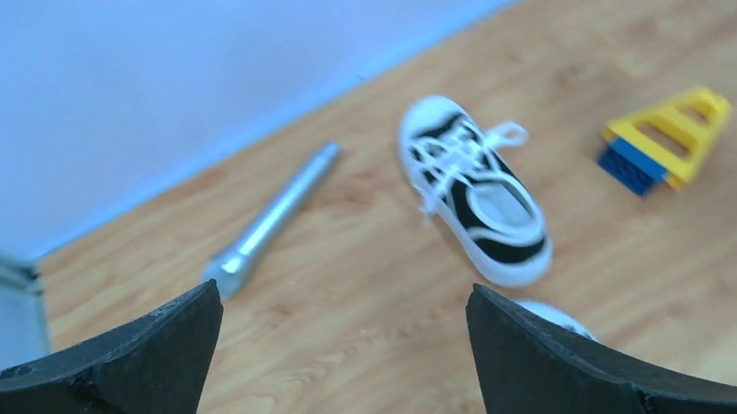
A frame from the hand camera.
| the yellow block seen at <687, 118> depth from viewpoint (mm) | 480 |
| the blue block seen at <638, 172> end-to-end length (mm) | 61 |
